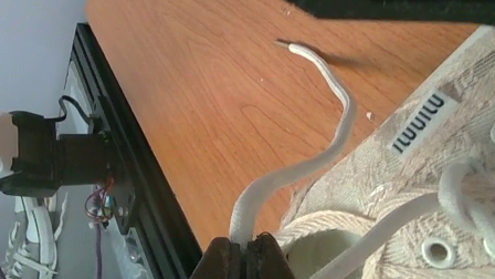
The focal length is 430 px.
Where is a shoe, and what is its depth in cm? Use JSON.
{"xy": [442, 237], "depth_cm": 12.0}
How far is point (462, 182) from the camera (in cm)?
11.6
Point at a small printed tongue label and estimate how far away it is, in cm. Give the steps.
Location: (440, 105)
Opposite edges: (395, 153), (448, 96)
Apparent span = sqrt((448 - 395)^2 + (153 - 96)^2) = 78 px
Actual span ≈ 2.4 cm
Distance from the camera = focal length * actual span / apparent span = 430 * 2.4 / 78 = 13.2 cm
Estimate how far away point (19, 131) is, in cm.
44.7
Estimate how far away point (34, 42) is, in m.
0.73
